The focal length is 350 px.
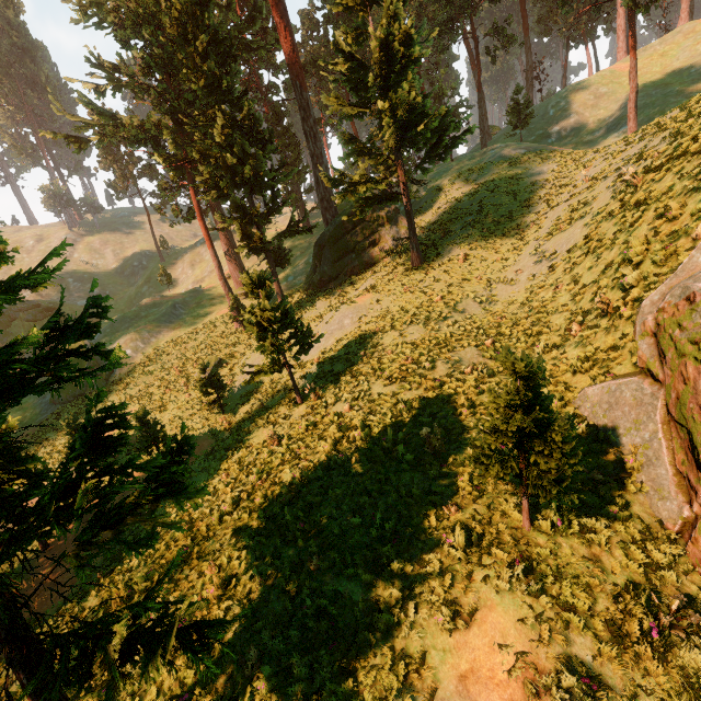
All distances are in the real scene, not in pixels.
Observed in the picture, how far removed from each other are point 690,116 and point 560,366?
39.4 ft

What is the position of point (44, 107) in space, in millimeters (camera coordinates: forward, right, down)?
(70312, -61414, -48669)

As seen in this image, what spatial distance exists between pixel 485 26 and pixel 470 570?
336 ft

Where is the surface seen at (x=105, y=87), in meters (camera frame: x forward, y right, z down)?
(35.44, -24.75, -26.63)

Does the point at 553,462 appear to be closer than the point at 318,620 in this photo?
Yes

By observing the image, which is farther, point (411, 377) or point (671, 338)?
point (411, 377)

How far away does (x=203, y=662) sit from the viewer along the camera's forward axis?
15.8 ft

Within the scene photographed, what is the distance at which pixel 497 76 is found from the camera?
78.4 meters

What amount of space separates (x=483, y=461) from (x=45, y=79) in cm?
10334

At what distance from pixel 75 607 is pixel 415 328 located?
16234 mm

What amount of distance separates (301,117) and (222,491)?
29.4 metres

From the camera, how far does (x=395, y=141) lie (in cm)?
2000

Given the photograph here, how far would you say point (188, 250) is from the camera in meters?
63.8

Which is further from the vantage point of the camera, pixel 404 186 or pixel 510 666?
pixel 404 186

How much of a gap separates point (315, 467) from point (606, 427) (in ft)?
25.7

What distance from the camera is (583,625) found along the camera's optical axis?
214 inches

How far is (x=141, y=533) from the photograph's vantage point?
13.8 m

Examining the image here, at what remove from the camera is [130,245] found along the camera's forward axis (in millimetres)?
71938

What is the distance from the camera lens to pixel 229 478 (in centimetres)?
1391

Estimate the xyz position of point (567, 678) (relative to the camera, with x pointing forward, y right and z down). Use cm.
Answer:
(496, 307, 464)

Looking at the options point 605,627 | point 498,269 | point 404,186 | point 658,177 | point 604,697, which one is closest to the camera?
point 604,697

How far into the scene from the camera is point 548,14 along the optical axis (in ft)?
180

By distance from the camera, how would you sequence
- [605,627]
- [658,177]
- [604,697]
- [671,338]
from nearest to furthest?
[604,697], [605,627], [671,338], [658,177]
